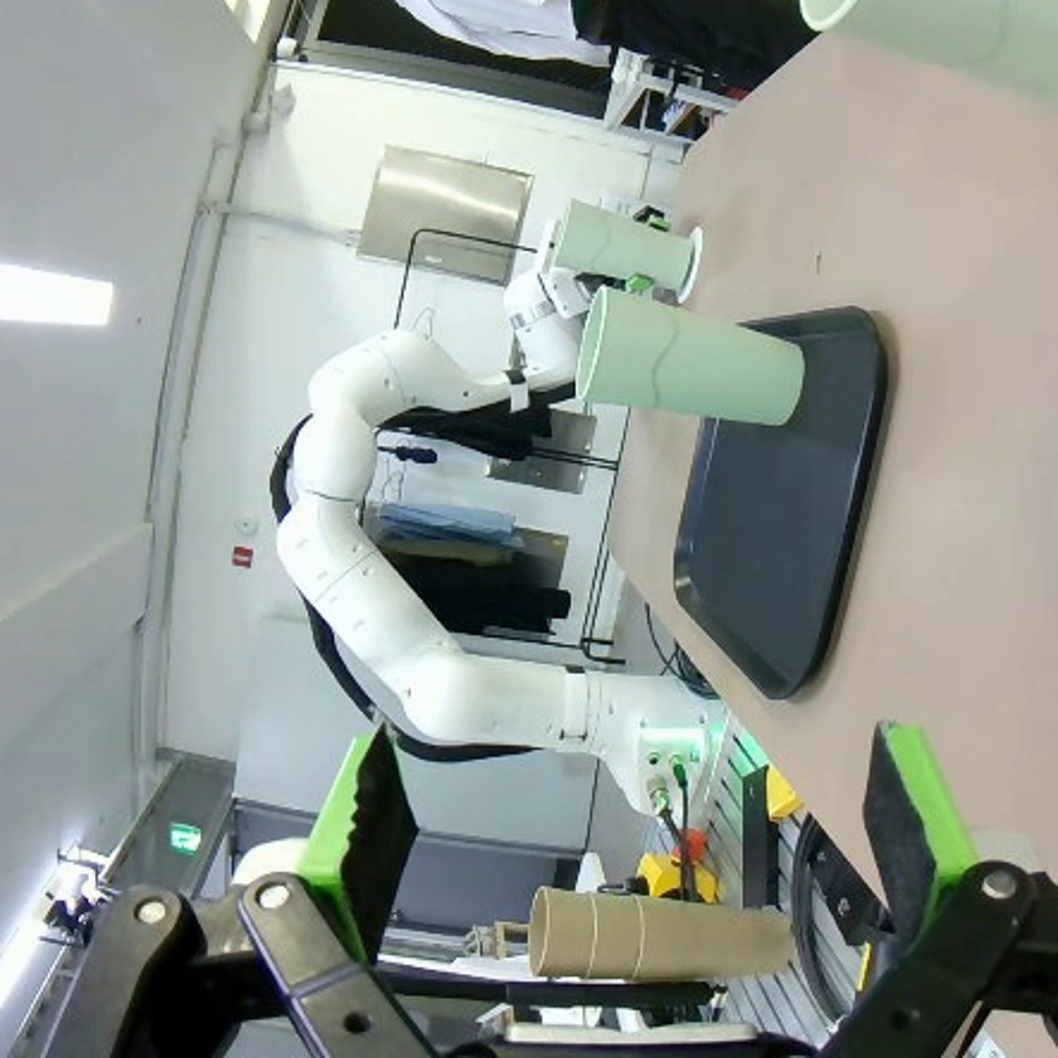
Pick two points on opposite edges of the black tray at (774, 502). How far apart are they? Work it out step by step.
Physical size ≈ 26.5 cm
Edges: (737, 665), (819, 311)
Size in pixels = √((819 − 737)² + (665 − 311)²) = 363 px
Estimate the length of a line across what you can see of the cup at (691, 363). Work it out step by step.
Physical size ≈ 7.1 cm
Edges: (682, 411), (701, 315)
Size in pixels = √((701 − 682)² + (411 − 315)²) = 98 px
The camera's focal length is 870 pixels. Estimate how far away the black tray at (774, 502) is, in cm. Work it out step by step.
Distance from the camera = focal length × physical size ÷ size in pixels = 870 × 26.5 ÷ 363 = 63.5 cm
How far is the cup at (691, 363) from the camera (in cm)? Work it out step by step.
Distance from the camera = focal length × physical size ÷ size in pixels = 870 × 7.1 ÷ 98 = 63.0 cm
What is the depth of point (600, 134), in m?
4.278
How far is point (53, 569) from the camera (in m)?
2.914
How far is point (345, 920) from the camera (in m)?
0.099
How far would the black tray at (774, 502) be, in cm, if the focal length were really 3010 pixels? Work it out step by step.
Distance from the camera = focal length × physical size ÷ size in pixels = 3010 × 26.5 ÷ 363 = 219.7 cm
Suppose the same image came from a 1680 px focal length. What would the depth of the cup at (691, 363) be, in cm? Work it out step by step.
Distance from the camera = focal length × physical size ÷ size in pixels = 1680 × 7.1 ÷ 98 = 121.7 cm
